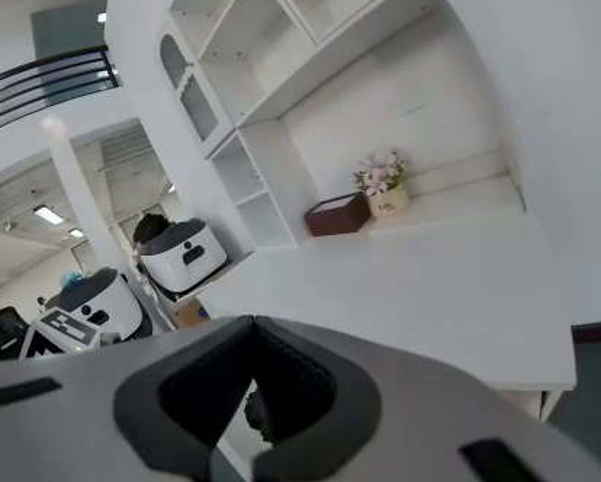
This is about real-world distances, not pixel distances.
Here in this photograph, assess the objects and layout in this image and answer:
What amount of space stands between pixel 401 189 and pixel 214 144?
0.717 m

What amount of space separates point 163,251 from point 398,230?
1326 millimetres

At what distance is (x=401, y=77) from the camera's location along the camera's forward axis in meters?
0.533

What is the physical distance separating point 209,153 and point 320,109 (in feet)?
1.627

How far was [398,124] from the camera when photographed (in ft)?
2.037

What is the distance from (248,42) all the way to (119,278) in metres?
1.423

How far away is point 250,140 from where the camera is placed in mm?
728

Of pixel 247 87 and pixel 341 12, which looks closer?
pixel 341 12

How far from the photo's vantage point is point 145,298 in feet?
4.968

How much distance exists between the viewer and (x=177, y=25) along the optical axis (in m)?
0.523

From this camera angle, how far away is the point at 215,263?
4.740ft

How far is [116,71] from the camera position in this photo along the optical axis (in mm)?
1556

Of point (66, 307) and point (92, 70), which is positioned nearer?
point (66, 307)

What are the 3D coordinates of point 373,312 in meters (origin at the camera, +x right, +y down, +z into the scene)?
(0.129, 0.126, 0.385)

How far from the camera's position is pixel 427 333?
295 mm

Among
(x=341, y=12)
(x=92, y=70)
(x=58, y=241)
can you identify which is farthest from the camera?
(x=58, y=241)

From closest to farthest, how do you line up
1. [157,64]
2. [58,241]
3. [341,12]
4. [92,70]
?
1. [341,12]
2. [157,64]
3. [92,70]
4. [58,241]

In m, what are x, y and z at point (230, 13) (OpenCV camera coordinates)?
(-0.186, -0.701, 0.444)

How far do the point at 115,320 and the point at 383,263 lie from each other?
1299 mm

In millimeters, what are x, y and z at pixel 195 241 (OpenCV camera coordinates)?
(-699, 17, 1365)

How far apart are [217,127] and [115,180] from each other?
3566 millimetres

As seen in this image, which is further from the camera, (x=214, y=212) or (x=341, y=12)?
(x=214, y=212)

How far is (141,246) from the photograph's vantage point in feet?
4.363
